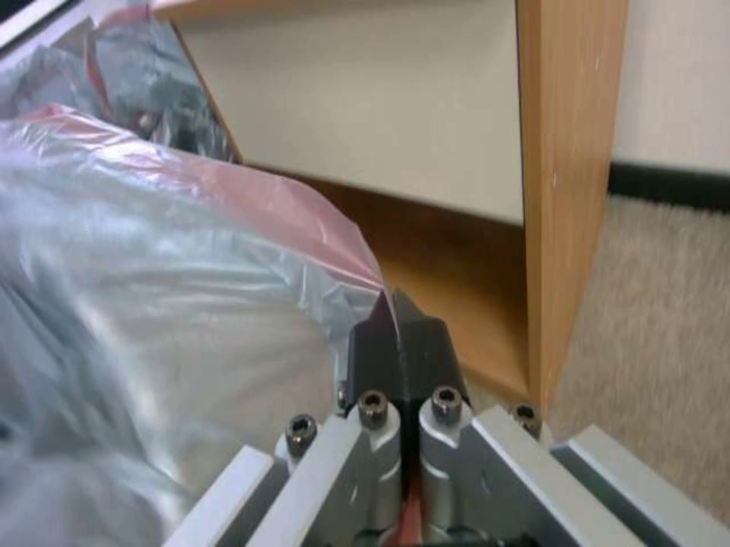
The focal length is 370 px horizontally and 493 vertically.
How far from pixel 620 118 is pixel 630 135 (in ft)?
0.092

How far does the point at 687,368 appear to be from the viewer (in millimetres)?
472

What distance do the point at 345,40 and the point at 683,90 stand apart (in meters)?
0.504

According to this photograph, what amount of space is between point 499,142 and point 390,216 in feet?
1.356

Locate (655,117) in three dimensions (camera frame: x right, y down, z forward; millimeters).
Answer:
(426, -175, 539)

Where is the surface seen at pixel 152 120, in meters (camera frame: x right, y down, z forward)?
(-0.510, -0.280, 0.885)

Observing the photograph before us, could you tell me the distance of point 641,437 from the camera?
452mm

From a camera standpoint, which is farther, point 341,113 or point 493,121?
point 341,113

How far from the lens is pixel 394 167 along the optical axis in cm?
34.7

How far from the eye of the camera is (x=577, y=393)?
499 millimetres

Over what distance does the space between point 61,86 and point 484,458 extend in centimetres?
107.2

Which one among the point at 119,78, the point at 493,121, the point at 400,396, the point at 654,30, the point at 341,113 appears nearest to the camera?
the point at 400,396

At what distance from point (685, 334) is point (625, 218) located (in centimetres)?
17.4

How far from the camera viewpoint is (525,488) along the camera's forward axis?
0.217ft

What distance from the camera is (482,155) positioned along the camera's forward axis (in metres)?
0.282

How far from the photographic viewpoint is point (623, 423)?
465 millimetres

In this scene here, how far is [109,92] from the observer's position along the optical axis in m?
0.806

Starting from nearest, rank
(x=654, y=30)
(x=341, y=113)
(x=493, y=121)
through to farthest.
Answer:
(x=493, y=121) < (x=341, y=113) < (x=654, y=30)

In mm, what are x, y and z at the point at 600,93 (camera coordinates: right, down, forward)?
(251, -146, 392)

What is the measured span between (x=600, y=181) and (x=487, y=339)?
23.5 centimetres

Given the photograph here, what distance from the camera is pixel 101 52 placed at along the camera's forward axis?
77.5 centimetres

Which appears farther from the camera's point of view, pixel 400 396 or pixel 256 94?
pixel 256 94

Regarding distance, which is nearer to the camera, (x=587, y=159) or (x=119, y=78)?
(x=587, y=159)
